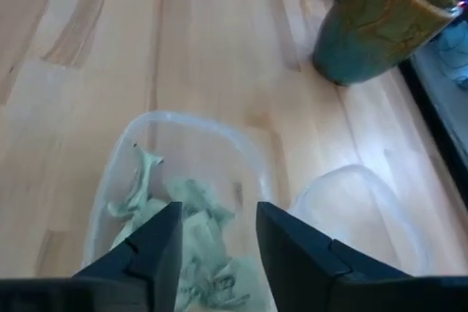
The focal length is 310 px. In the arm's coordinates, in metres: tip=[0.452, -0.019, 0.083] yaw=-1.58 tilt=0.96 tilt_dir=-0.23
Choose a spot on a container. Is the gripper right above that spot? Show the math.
Container: at (347, 204)
Spot straight below the gripper: (169, 276)
Gap right in the image ~ 0.157 m
Gap up in the image ~ 0.073 m
Image right, in the arm's axes = (cos(yaw), sin(yaw)) = (cos(-1.58), sin(-1.58)) = (-0.009, -1.000)
Image up, in the arm's axes = (-sin(yaw), cos(yaw)) = (1.000, -0.009)
Move = gap right * image right + gap up * image up = 0.157 * (-0.009, -1.000) + 0.073 * (1.000, -0.009) = (0.072, -0.158) m
Target = tip + move = (0.452, -0.019) + (0.072, -0.158) = (0.524, -0.177) m
Length of the move = sqrt(0.072**2 + (-0.158)**2) = 0.174 m
Lined up (within 0.02 m)? 0.174 >= 0.02, so no
